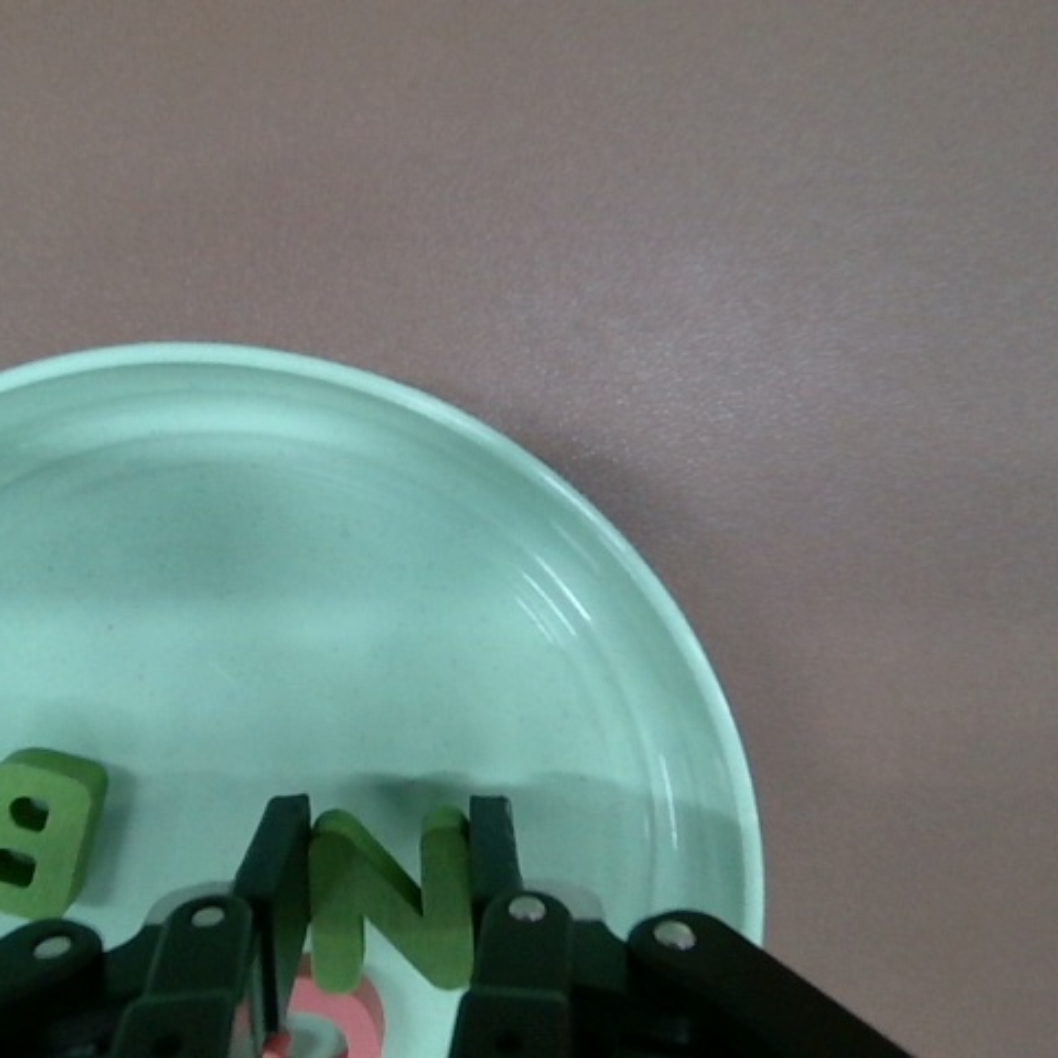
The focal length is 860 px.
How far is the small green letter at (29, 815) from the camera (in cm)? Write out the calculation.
Real size ≈ 3.4 cm
Endpoints: (6, 910), (46, 750)
Size in pixels = √((46 − 6)² + (910 − 750)²) = 165 px
Distance = focal length × real size / size in pixels = 860 × 3.4 / 165 = 17.7 cm
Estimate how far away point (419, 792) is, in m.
0.171
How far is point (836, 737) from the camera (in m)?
0.171
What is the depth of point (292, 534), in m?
0.165
